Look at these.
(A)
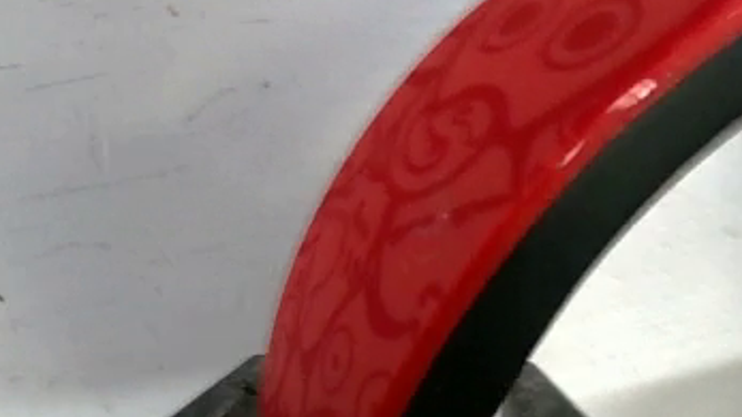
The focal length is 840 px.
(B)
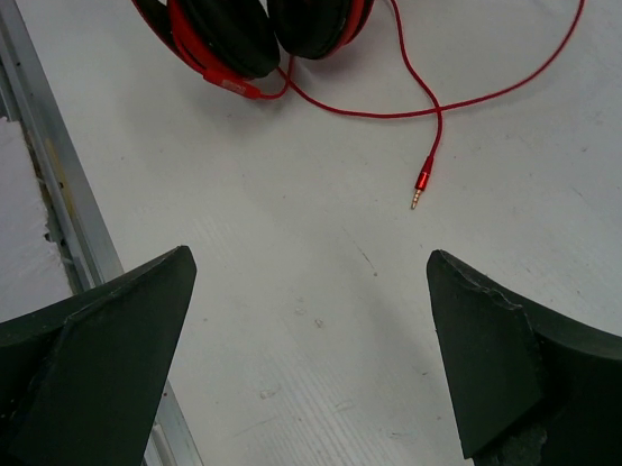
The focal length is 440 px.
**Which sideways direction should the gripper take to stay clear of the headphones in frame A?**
Left

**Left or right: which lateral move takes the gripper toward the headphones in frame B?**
Left

